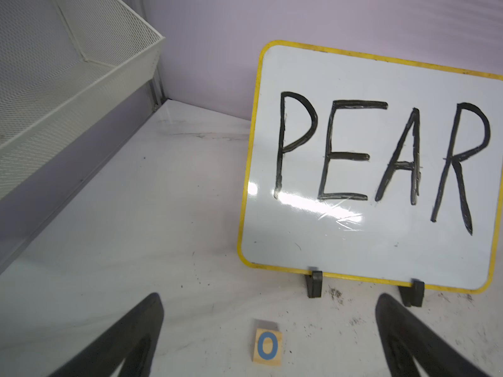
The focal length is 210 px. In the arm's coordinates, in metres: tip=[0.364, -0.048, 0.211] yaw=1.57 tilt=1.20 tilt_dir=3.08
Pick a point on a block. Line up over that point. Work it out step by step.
Block: pixel (267, 354)
Going straight down, the gripper lands at: (246, 353)
Offset right in the image ≈ 0.023 m
Offset up in the image ≈ -0.002 m
Image right, in the arm's axes = (cos(yaw), sin(yaw)) = (cos(1.57), sin(1.57)) = (0.001, 1.000)
Image up, in the arm's axes = (-sin(yaw), cos(yaw)) = (-1.000, 0.001)
Move = offset right × image right + offset up × image up = 0.023 × (0.001, 1.000) + (-0.002) × (-1.000, 0.001) = (0.002, 0.023) m
Target = tip + move = (0.364, -0.048) + (0.002, 0.023) = (0.366, -0.025) m
Length of the move = √(0.002² + 0.023²) = 0.023 m
Lined up to begin with (within 0.02 m)? 0.023 ≥ 0.02, so no
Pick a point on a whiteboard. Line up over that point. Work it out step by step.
Whiteboard: pixel (355, 208)
Going straight down, the gripper lands at: (246, 353)
Offset right in the image ≈ 0.129 m
Offset up in the image ≈ 0.139 m
Image right, in the arm's axes = (cos(yaw), sin(yaw)) = (cos(1.57), sin(1.57)) = (0.001, 1.000)
Image up, in the arm's axes = (-sin(yaw), cos(yaw)) = (-1.000, 0.001)
Move = offset right × image right + offset up × image up = 0.129 × (0.001, 1.000) + 0.139 × (-1.000, 0.001) = (-0.139, 0.129) m
Target = tip + move = (0.364, -0.048) + (-0.139, 0.129) = (0.225, 0.081) m
Length of the move = √((-0.139)² + 0.129²) = 0.190 m
Lined up to begin with (within 0.02 m)? 0.190 ≥ 0.02, so no
